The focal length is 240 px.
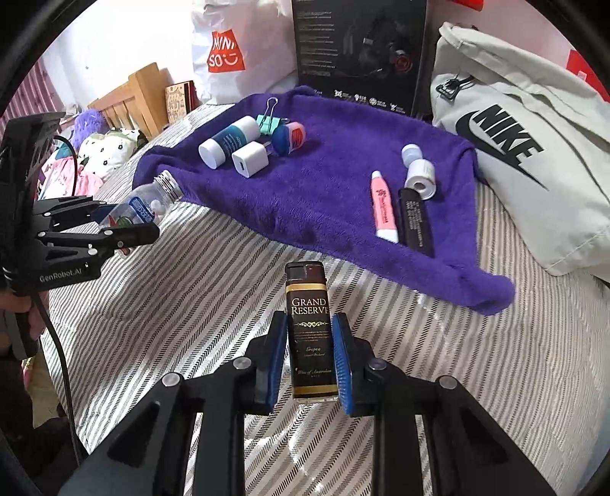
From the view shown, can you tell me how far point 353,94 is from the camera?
12.43 inches

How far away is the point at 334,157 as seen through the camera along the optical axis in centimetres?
24.5

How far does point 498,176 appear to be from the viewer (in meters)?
0.19

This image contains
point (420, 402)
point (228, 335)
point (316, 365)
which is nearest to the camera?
point (420, 402)

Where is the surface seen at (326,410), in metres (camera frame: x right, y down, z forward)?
(0.010, 0.095, 0.126)

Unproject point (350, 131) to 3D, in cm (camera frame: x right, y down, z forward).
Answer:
(5.3, -16.8, 27.2)

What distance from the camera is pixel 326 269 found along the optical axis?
0.587 ft

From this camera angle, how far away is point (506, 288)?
121 mm

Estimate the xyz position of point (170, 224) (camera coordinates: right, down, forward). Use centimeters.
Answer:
(-14.9, -3.7, 21.6)

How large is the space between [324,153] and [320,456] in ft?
0.93

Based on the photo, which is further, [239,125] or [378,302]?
[239,125]

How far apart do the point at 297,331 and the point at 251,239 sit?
0.11 meters

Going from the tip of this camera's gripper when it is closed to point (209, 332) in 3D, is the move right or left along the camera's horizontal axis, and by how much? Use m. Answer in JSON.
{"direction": "left", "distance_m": 0.076}

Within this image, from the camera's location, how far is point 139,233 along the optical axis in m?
0.15

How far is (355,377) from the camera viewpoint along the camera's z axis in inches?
2.84

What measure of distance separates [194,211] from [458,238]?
248 millimetres

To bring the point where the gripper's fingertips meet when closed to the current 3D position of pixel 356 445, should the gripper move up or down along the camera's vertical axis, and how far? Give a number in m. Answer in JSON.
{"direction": "down", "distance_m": 0.080}

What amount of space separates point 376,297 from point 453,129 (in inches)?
9.86

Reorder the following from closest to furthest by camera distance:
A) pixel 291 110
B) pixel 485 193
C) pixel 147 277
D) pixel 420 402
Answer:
pixel 420 402, pixel 147 277, pixel 485 193, pixel 291 110

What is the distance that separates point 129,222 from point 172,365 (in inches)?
4.69

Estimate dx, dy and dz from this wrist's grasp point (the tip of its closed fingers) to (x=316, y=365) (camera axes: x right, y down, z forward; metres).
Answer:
(0.002, 0.015, -0.022)

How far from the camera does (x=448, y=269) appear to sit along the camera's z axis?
5.13 inches

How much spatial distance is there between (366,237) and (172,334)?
0.16 meters

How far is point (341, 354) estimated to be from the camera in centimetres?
8.9

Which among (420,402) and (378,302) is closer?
(420,402)

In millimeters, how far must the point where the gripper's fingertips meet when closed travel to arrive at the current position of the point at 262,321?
47

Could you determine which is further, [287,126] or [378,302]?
[287,126]
